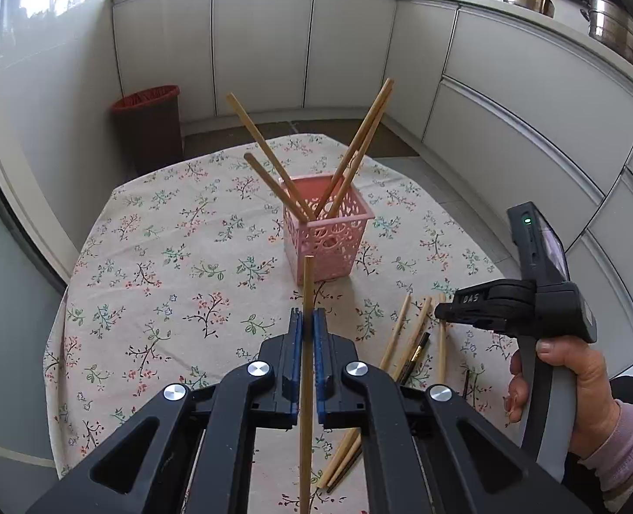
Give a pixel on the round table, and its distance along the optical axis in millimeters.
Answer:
[144,245], 319 millimeters

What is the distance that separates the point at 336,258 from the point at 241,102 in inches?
40.62

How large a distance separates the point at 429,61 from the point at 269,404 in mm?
1182

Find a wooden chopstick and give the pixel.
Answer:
[307, 296]

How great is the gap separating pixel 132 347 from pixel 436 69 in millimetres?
1186

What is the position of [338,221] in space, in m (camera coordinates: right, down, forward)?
(0.019, -0.032, 0.236)

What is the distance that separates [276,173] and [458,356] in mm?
382

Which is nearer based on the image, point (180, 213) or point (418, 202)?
point (180, 213)

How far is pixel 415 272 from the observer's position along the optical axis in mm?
335

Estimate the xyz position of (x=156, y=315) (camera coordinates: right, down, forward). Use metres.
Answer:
(-0.178, 0.067, 0.257)

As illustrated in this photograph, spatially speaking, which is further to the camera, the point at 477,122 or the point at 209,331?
the point at 477,122

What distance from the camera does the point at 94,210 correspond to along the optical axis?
1.808 ft

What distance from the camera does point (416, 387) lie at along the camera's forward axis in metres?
0.240

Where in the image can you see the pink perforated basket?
(329, 231)

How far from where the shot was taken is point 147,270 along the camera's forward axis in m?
0.294

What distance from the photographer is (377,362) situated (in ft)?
0.838

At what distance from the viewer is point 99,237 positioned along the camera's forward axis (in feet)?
1.041

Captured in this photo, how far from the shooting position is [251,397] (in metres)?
0.063

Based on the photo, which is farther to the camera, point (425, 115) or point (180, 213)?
point (425, 115)

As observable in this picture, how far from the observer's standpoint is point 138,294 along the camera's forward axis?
269 millimetres

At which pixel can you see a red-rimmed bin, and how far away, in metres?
(149,123), 0.664 metres
